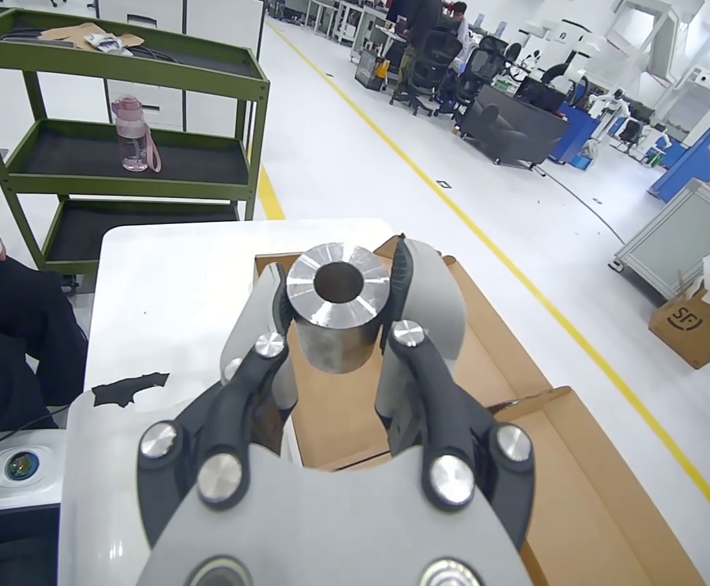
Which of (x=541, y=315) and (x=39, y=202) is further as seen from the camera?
(x=541, y=315)

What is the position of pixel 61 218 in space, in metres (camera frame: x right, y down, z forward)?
(-1.064, -0.265, 1.036)

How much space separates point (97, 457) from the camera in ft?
1.097

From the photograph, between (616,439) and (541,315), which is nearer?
(616,439)

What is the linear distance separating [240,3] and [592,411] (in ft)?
7.782

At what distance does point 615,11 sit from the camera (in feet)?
13.317

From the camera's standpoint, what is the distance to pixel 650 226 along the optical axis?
2.019 metres

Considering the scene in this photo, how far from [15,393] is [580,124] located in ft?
15.803

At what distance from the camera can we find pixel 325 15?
182.45 inches

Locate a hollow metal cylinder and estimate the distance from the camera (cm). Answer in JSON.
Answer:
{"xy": [333, 329], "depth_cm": 10.5}

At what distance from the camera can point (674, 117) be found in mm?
4795

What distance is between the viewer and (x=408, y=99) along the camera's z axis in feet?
12.776

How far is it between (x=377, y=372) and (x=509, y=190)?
2.862m

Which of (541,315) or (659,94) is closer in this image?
(541,315)

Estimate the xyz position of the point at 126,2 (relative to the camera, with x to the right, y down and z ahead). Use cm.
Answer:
(-94.8, -119.4, 106.8)

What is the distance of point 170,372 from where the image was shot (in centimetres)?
41.5

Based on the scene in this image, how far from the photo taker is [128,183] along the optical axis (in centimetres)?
81.7

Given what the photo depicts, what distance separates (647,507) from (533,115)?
132.58 inches
